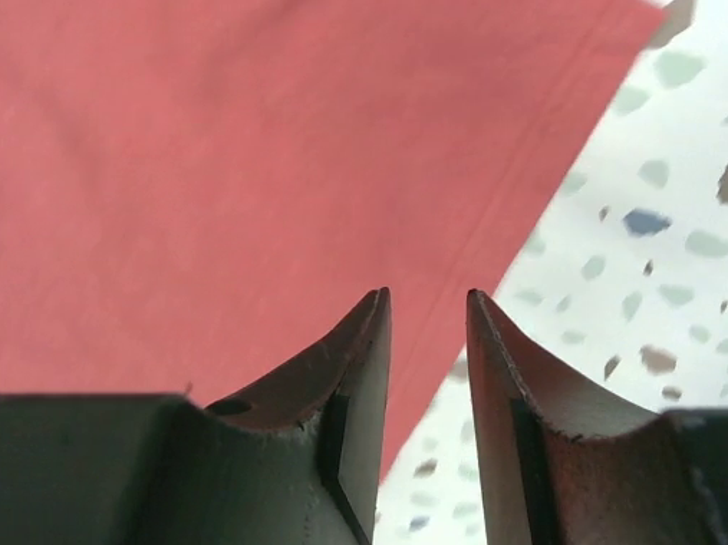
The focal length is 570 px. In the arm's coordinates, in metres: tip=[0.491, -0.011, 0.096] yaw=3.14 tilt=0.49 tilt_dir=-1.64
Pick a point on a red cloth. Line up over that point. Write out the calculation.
Red cloth: at (256, 103)
Spot straight below the gripper: (422, 198)
Gap right in the picture: about -0.063 m
Gap up in the picture: about 0.039 m
Picture right, in the arm's axes = (cos(yaw), sin(yaw)) = (cos(3.14), sin(3.14)) = (-1.000, 0.002)
Picture up, in the arm's axes = (-sin(yaw), cos(yaw)) = (-0.002, -1.000)
Move = gap right * picture right + gap up * picture up = -0.063 * (-1.000, 0.002) + 0.039 * (-0.002, -1.000) = (0.063, -0.039) m
Target = tip + move = (0.491, -0.011) + (0.063, -0.039) = (0.554, -0.050) m
Length of the move = sqrt(0.063^2 + (-0.039)^2) = 0.074 m
Lined up before the move (within 0.02 m)? 0.074 >= 0.02, so no
